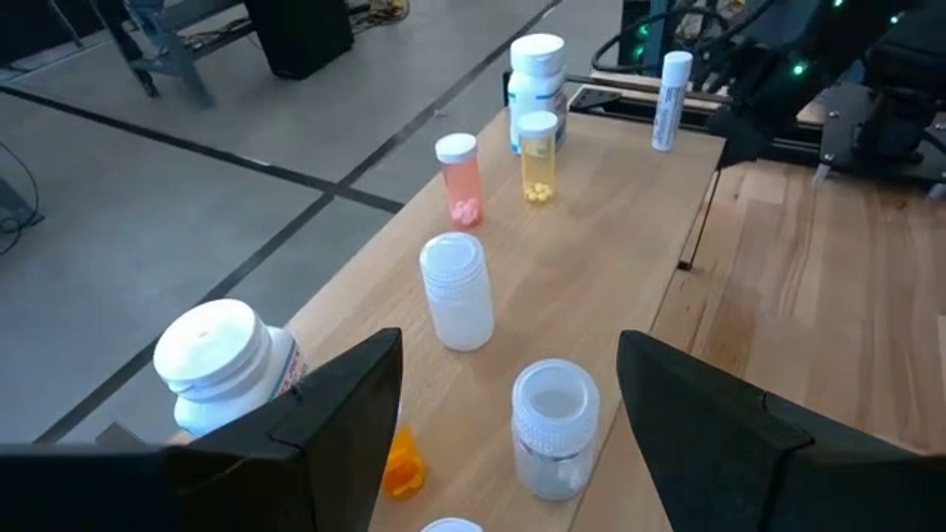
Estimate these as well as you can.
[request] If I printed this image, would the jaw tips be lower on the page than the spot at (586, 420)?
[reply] No
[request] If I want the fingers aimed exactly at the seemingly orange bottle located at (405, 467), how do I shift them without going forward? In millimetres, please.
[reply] 42 left and 99 down
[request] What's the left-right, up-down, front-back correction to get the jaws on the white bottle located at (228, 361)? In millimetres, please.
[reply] 101 left, 35 down and 56 forward
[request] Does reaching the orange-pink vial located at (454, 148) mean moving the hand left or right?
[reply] left
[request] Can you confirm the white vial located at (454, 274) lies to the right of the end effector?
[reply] No
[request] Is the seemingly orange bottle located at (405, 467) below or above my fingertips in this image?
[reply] Below
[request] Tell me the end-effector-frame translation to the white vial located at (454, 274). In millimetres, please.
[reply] 21 left, 25 down and 119 forward
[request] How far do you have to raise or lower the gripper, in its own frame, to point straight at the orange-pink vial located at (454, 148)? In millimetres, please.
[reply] 24 up
